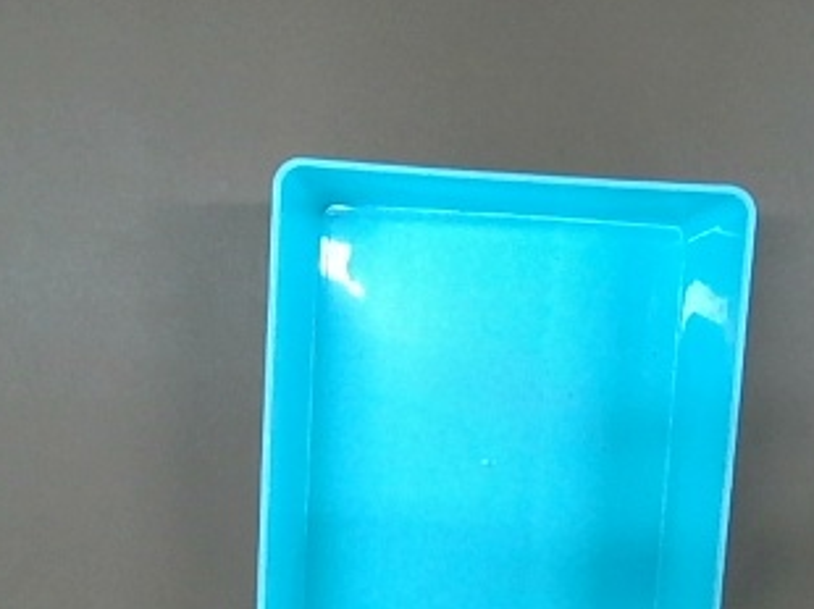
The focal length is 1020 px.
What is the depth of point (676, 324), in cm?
61.8
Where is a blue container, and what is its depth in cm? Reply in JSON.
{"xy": [508, 353], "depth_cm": 61.5}
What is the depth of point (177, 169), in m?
0.594
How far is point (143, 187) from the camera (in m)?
0.595
